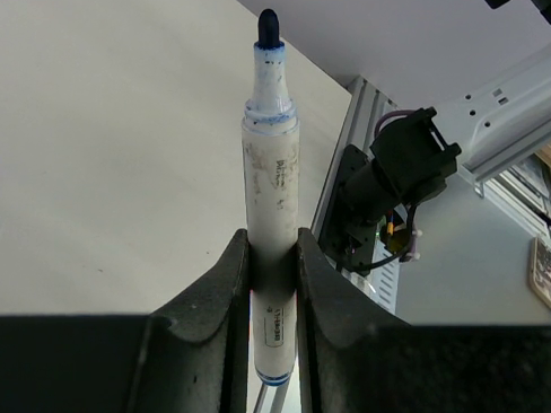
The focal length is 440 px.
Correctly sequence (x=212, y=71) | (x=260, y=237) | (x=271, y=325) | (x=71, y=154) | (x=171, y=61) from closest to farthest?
1. (x=260, y=237)
2. (x=271, y=325)
3. (x=71, y=154)
4. (x=171, y=61)
5. (x=212, y=71)

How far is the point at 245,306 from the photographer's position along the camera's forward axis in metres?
0.089

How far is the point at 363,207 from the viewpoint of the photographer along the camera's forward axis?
528mm

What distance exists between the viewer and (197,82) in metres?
0.519

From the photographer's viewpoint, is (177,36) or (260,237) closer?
(260,237)

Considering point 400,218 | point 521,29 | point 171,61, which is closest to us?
point 171,61

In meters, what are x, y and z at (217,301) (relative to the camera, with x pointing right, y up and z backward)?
(-0.011, -0.019, -0.088)

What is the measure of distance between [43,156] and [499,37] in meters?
0.661

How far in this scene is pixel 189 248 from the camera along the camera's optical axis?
1.310ft

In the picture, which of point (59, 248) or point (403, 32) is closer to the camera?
point (59, 248)

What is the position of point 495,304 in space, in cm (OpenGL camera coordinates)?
(31.6, -14.0, -63.9)

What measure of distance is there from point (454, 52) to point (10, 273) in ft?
2.253

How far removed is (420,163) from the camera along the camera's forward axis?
0.448 meters

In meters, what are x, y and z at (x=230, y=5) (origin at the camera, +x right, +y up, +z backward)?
(-0.067, 0.305, -0.652)

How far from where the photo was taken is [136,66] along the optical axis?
47.5 centimetres

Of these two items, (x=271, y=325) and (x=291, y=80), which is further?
(x=291, y=80)

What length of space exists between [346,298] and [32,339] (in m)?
0.066

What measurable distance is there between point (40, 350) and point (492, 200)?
0.878m

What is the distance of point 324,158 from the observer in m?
0.590

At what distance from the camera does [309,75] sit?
681 millimetres

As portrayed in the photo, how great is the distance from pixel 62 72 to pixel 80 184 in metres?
0.125

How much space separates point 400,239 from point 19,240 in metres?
0.433

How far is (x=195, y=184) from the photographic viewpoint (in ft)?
1.444
